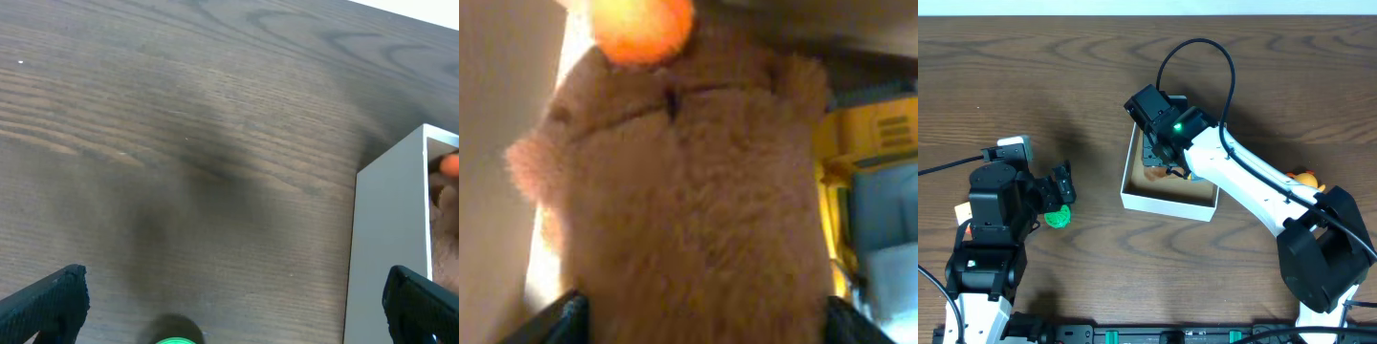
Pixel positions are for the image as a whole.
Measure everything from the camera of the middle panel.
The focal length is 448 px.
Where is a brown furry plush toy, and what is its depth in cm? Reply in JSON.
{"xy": [693, 183], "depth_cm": 8.4}
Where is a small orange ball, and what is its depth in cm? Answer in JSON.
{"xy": [642, 13], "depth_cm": 8.5}
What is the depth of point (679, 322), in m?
0.079
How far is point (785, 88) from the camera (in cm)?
9.6
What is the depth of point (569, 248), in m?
0.088
